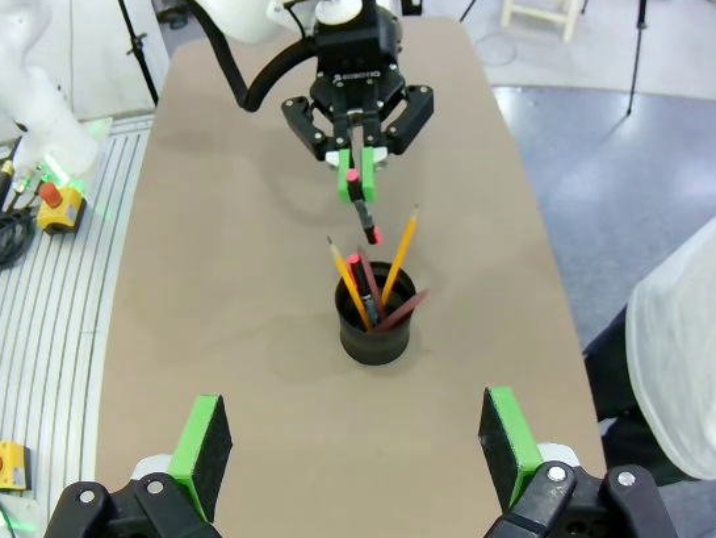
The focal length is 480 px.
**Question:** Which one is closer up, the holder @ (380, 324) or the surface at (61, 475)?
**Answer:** The holder @ (380, 324).

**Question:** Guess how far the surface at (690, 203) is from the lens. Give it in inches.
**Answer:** 71.1 inches.

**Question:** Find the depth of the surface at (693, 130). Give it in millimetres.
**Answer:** 2044 millimetres.

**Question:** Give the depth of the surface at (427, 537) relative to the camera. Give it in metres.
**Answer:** 0.445 metres.

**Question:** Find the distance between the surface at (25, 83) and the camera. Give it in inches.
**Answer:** 26.5 inches.

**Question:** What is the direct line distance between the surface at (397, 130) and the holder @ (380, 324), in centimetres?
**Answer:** 18.8 centimetres.

